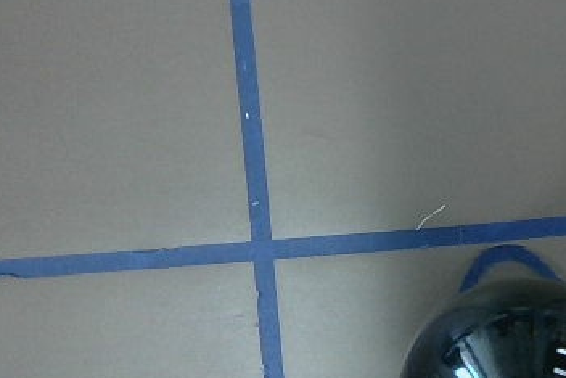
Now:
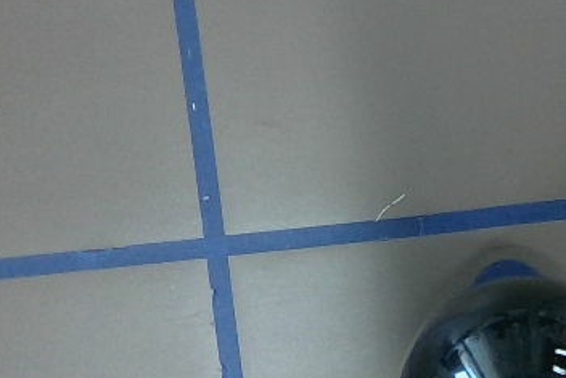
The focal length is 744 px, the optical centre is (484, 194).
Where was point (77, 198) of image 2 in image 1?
[132, 200]
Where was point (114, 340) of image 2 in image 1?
[161, 338]
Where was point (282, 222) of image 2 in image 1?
[326, 229]
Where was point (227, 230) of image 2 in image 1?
[274, 235]
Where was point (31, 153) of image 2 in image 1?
[89, 156]
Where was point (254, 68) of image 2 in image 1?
[306, 80]
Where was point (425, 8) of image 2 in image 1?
[470, 28]
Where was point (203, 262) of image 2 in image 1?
[250, 265]
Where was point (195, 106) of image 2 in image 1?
[248, 115]
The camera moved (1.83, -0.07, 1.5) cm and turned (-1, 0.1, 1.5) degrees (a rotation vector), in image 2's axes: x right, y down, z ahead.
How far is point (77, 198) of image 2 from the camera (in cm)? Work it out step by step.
In image 1: (132, 200)
Lens distortion: small
Corrected for the turn = (132, 200) rotated by (1, -0.1, -1.5) degrees = (131, 196)
Disparity in x = 131 - 77 = 54 px
Pixels from centre = 131 - 484 = -353 px
Depth = (focal length * move right - pixels from centre * move ahead) / disparity = (744 * 1.83 - (-353) * 1.5) / 54 = (1361.52 - (-529.5)) / 54 = 1891.02 / 54 = 35.0 cm
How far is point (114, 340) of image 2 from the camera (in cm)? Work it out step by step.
In image 1: (161, 338)
Lens distortion: small
Corrected for the turn = (161, 338) rotated by (1, -0.1, -1.5) degrees = (164, 333)
Disparity in x = 164 - 114 = 50 px
Pixels from centre = 164 - 484 = -320 px
Depth = (focal length * move right - pixels from centre * move ahead) / disparity = (744 * 1.83 - (-320) * 1.5) / 50 = (1361.52 - (-480)) / 50 = 1841.52 / 50 = 36.8 cm
